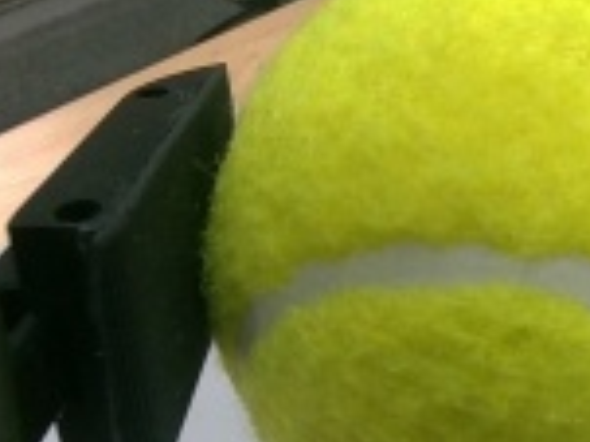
Q1. Determine whether the surface at (240, 412) or the surface at (130, 342) is closer to the camera. Tell me briefly.
A1. That's the surface at (130, 342).

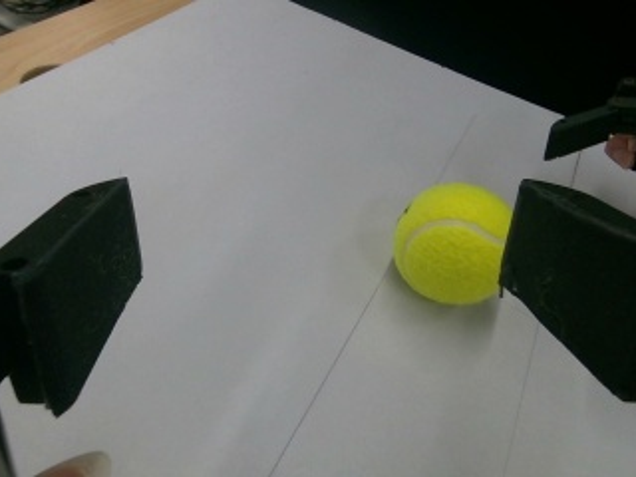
Q2. Determine whether the surface at (191, 446) or the surface at (476, 241) is closer to the camera. Tell me briefly.
A2. That's the surface at (191, 446).

